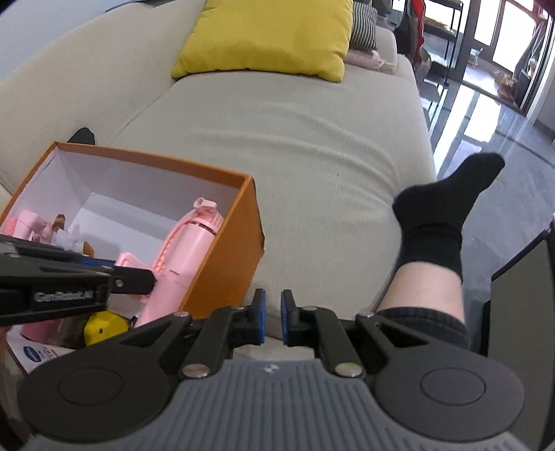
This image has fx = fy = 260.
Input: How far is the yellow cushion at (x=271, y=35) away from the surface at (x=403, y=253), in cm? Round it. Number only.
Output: 52
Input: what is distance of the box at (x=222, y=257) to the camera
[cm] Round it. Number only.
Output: 15
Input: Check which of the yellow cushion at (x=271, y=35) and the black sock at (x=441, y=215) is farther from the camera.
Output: yellow cushion
